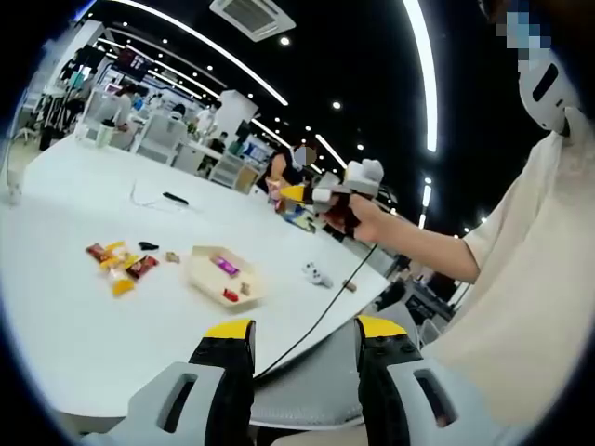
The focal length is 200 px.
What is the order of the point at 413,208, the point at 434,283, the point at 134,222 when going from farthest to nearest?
the point at 413,208
the point at 434,283
the point at 134,222

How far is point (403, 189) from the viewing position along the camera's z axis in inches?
183.99

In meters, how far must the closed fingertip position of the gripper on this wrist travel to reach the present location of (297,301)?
0.483

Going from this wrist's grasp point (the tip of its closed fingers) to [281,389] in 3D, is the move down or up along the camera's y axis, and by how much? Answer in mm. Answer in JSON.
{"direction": "down", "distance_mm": 232}

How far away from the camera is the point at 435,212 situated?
441.5 cm

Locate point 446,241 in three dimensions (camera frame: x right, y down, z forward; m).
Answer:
(0.258, 0.024, 0.281)

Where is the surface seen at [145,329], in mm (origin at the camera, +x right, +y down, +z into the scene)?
(-242, 158, 203)

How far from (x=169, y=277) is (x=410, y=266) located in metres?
5.330

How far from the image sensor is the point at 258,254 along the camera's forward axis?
2.353 feet

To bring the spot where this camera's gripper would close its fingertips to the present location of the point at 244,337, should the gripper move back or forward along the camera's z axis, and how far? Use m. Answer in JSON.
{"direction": "back", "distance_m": 0.046}

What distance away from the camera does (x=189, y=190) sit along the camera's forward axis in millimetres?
840

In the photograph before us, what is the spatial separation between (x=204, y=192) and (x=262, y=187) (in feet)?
3.010

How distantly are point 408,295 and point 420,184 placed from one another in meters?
2.710

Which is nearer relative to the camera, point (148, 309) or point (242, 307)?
point (148, 309)

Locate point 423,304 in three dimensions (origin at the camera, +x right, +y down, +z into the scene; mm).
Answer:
(1926, 1210, 2511)

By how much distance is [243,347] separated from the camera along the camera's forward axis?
0.071 metres

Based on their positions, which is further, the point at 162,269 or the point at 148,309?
the point at 162,269

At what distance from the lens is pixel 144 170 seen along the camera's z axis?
27.10 inches

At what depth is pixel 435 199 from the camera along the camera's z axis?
402.4 cm

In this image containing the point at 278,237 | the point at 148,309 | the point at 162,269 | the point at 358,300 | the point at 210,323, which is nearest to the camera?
the point at 148,309

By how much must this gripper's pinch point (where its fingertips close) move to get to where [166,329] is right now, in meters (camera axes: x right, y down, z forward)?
(-0.216, 0.116, 0.111)

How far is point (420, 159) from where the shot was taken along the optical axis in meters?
3.248

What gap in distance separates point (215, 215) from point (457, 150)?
3.402 metres

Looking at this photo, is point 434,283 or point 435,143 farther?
point 434,283

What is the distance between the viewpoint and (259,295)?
1.574 feet

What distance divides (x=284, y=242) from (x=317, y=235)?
0.749 metres

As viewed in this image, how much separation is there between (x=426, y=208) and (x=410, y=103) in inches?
130.86
